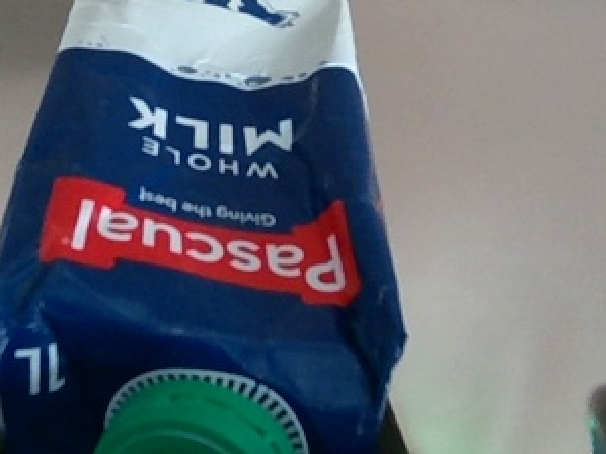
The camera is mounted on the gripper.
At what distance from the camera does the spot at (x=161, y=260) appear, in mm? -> 120
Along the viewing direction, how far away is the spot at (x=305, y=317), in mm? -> 117
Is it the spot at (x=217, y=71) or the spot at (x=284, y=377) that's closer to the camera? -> spot at (x=284, y=377)
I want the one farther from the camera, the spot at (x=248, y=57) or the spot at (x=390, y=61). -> spot at (x=390, y=61)
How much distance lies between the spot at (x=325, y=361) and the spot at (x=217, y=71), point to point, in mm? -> 77
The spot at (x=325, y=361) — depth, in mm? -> 114
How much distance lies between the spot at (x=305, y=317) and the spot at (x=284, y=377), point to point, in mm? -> 10
